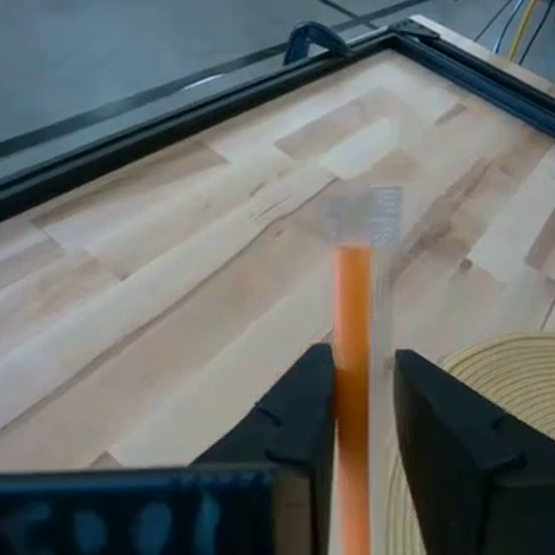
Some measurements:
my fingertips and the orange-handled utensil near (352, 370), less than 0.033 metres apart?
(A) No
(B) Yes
B
